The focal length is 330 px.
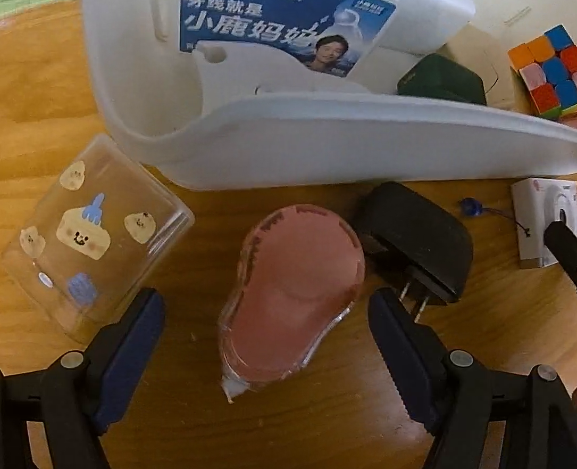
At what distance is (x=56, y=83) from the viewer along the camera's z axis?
0.11 meters

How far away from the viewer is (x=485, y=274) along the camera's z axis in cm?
16.7

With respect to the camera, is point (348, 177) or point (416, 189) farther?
point (416, 189)

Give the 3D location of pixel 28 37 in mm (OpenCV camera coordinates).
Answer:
(-139, -104, 109)

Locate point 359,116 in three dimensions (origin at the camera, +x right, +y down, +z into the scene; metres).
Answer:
(0.013, -0.020, 0.054)

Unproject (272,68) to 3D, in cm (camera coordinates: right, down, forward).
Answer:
(-0.6, -6.5, 11.8)

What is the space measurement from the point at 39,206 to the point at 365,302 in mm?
149

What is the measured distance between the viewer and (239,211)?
13.2cm

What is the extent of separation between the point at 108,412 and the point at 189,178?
0.241ft

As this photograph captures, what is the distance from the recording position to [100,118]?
0.392ft

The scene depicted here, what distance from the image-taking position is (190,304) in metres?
0.12

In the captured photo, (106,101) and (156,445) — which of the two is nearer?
(106,101)

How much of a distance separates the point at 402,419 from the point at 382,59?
193mm

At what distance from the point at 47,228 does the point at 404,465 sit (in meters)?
0.21

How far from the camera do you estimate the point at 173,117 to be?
12.2 cm

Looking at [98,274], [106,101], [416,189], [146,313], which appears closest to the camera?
[106,101]

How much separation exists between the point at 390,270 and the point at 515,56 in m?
0.19

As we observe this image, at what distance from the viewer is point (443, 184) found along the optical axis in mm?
163

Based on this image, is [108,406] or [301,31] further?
[301,31]

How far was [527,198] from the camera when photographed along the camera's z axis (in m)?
0.17

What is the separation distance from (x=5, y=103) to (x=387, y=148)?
171mm

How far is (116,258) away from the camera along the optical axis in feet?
0.38

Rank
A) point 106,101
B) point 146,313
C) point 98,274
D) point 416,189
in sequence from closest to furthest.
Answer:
point 106,101 < point 146,313 < point 98,274 < point 416,189
